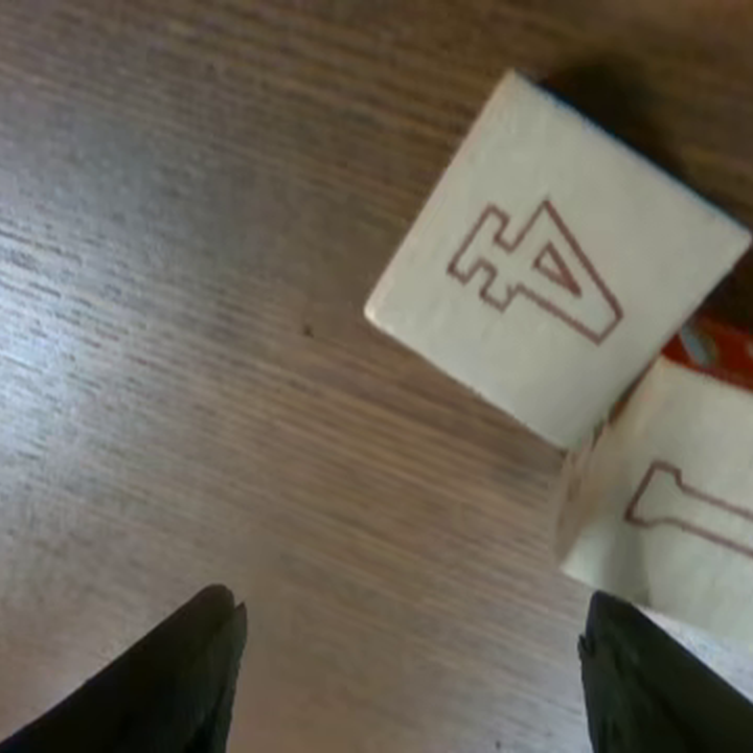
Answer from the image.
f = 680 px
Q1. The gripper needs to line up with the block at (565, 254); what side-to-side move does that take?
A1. Right: 0.016 m.

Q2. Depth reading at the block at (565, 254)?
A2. 0.070 m.

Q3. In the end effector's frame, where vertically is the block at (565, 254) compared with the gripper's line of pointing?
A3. Up: 0.053 m.

